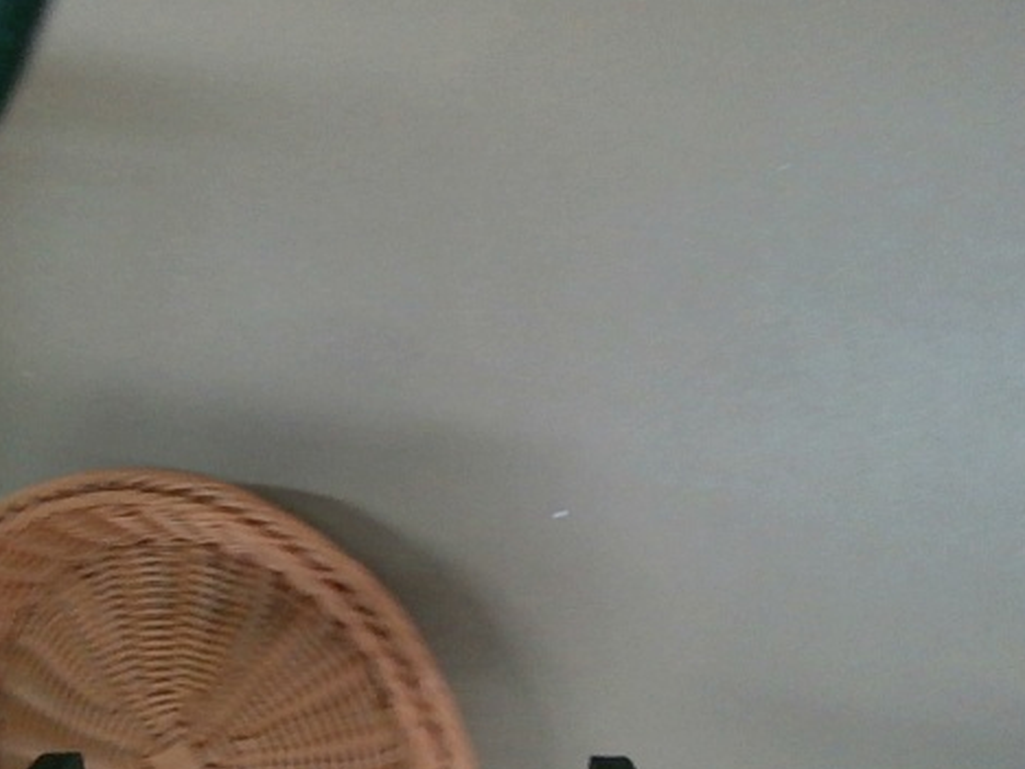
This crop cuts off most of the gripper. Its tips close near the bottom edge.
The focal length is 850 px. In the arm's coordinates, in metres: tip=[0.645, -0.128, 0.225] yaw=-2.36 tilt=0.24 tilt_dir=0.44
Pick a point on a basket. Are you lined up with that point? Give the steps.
Basket: at (185, 726)
Going straight down, the gripper lands at: (487, 569)
Gap right in the picture ≈ -0.142 m
Gap up in the picture ≈ -0.076 m
Picture right, in the arm's axes = (cos(yaw), sin(yaw)) = (cos(-2.36), sin(-2.36)) = (-0.710, -0.704)
Picture up, in the arm's axes = (-sin(yaw), cos(yaw)) = (0.704, -0.710)
Move = gap right · picture right + gap up · picture up = -0.142 · (-0.710, -0.704) + (-0.076) · (0.704, -0.710) = (0.047, 0.154) m
Target = tip + move = (0.645, -0.128) + (0.047, 0.154) = (0.692, 0.026) m
Length of the move = √(0.047² + 0.154²) = 0.161 m
Lined up (within 0.02 m)? 0.161 ≥ 0.02, so no
